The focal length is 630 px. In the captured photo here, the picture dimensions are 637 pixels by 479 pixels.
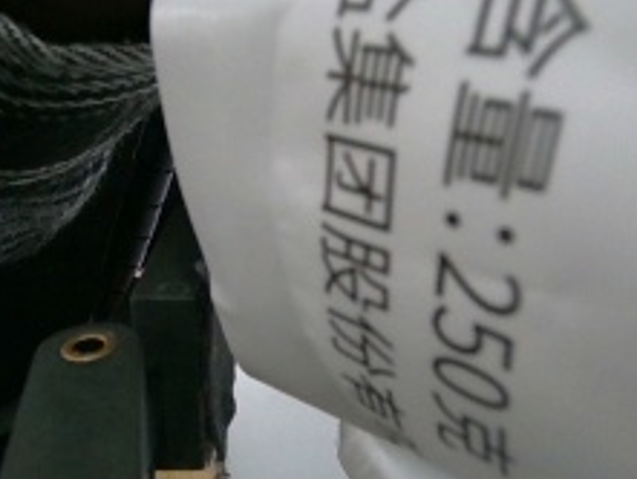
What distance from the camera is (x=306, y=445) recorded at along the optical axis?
261 millimetres

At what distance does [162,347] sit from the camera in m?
0.083

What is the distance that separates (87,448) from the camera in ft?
0.211

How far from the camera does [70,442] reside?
0.211 feet
